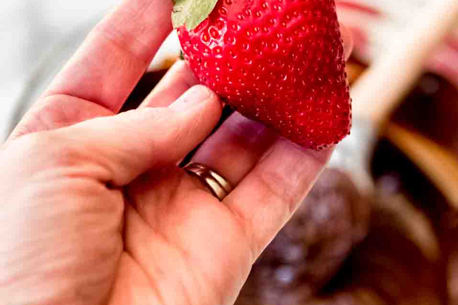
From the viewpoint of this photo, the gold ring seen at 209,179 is thirty-eight centimetres away.
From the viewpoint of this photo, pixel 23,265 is thirty-three centimetres away.
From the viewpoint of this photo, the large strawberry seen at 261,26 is thirty-four centimetres away.
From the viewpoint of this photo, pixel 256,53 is thirty-five centimetres away.
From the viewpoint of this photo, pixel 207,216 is thirty-six centimetres away.
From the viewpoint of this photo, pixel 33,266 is thirty-three centimetres away.
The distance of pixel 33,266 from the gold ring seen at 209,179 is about six centimetres.
